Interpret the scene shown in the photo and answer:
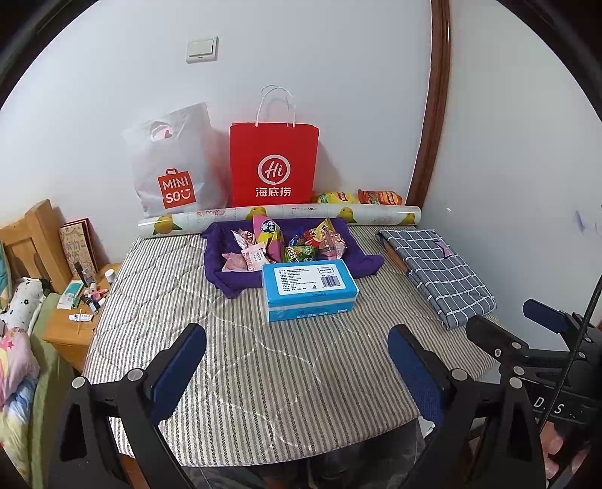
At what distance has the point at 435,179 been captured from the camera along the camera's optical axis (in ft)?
2.409

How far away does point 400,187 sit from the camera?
82.9 centimetres

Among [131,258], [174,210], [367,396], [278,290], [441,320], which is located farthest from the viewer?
[174,210]

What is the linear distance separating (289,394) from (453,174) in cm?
83.5

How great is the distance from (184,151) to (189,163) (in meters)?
0.031

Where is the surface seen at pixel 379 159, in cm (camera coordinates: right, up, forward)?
(29.8, 36.8, 73.8)

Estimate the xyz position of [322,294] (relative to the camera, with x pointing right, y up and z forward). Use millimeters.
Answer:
(42, -54, 373)

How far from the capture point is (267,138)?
0.510 meters

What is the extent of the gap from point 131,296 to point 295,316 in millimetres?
339

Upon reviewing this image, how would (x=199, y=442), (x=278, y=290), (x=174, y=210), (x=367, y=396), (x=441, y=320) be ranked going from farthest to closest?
1. (x=174, y=210)
2. (x=441, y=320)
3. (x=278, y=290)
4. (x=367, y=396)
5. (x=199, y=442)

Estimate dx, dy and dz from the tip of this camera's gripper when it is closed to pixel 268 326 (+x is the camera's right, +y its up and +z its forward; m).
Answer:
(-0.049, -0.075, 0.249)

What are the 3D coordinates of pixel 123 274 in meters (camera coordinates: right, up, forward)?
(-0.404, -0.031, 0.427)

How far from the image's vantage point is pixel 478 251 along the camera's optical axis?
58.9 centimetres

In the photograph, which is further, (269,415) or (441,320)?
(441,320)

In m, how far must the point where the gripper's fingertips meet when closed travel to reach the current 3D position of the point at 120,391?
0.099

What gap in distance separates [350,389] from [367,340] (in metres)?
0.098

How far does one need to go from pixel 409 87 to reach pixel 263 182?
25.20 inches

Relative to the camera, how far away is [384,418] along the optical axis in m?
0.258

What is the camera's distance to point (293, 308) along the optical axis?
376 mm

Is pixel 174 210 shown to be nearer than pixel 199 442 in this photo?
No

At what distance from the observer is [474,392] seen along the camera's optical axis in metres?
0.054

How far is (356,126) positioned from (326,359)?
0.687 meters

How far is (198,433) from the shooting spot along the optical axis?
218mm

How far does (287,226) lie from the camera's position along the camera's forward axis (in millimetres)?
603

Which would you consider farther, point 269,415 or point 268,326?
point 268,326

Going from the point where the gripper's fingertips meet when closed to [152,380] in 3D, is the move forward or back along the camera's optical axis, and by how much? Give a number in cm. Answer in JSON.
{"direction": "back", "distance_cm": 6.6}

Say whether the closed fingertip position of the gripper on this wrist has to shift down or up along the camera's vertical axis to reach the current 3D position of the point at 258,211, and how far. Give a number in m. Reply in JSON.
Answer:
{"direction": "up", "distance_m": 0.162}
